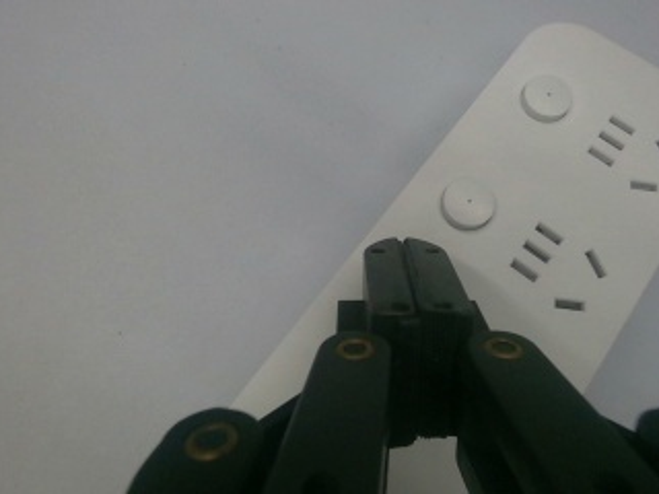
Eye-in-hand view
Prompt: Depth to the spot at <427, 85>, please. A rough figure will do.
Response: 16 cm.

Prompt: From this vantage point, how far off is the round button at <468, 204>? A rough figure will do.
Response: 12 cm.

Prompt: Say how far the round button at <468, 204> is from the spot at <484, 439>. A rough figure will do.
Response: 7 cm.

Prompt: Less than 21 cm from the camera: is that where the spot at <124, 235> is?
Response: Yes.

